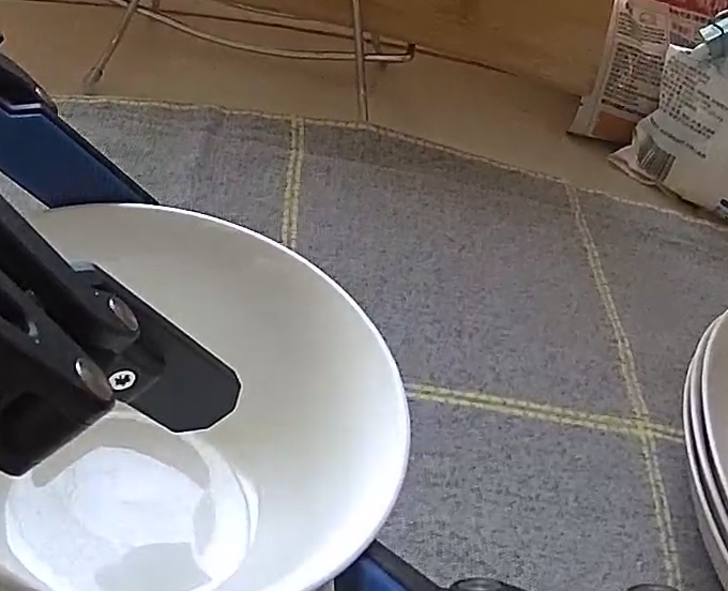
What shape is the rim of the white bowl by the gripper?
Round
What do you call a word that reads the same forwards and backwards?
A palindrome
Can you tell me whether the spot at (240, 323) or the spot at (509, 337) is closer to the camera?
the spot at (240, 323)
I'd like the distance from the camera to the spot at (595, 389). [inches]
12.3 inches
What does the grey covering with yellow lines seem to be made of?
It seems to be made of woven fabric.
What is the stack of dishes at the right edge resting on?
A grey cloth with yellow lines
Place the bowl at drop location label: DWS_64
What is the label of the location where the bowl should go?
DWS_64
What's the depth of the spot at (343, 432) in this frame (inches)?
6.2 inches
